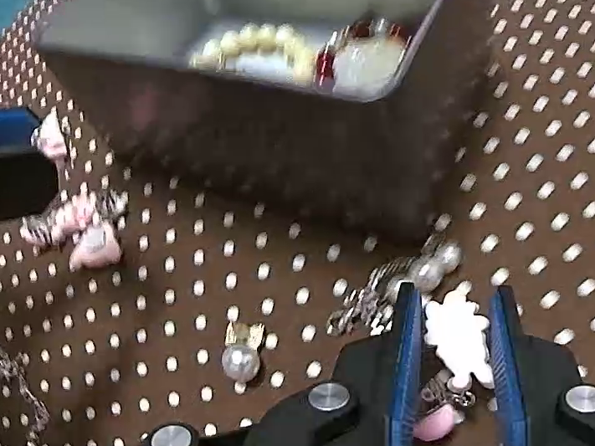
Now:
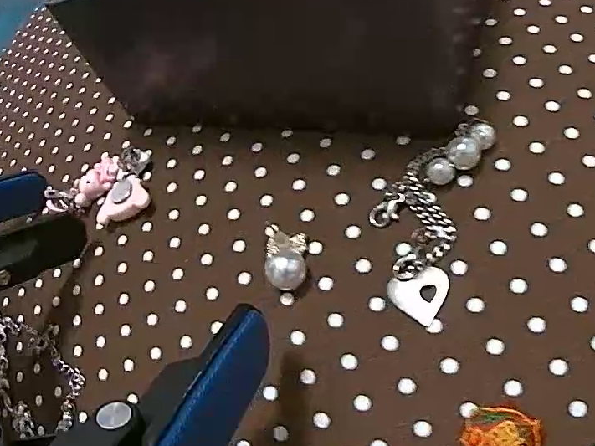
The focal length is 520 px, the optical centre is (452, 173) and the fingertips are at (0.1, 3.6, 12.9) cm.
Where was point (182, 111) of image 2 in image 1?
[161, 165]
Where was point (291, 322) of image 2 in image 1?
[242, 410]
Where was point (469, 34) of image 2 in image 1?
[455, 132]
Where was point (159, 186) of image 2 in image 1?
[131, 238]
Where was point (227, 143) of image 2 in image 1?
[200, 208]
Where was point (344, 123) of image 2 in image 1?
[316, 211]
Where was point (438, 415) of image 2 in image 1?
out of view
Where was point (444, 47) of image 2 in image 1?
[419, 163]
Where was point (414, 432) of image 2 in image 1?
out of view
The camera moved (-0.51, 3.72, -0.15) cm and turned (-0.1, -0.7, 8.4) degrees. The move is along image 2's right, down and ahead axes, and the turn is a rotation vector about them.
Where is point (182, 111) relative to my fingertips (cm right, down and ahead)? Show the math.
In image 1: (161, 165)
Lens distortion: too large to triangulate
Depth: about 17.9 cm
Right of the camera: about -10.3 cm
Down from the camera: about -2.4 cm
Offset = (right, down, depth) - fingertips = (-10.3, -2.4, 17.9) - (0.1, 3.6, 12.9) = (-10.4, -6.0, 5.0) cm
Between the fingers? no
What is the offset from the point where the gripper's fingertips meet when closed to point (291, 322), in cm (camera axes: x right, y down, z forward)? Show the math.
In image 1: (242, 410)
Lens distortion: too large to triangulate
Depth: about 13.8 cm
Right of the camera: about -4.6 cm
Down from the camera: about 4.2 cm
Offset = (right, down, depth) - fingertips = (-4.6, 4.2, 13.8) - (0.1, 3.6, 12.9) = (-4.7, 0.6, 0.9) cm
Between the fingers? maybe
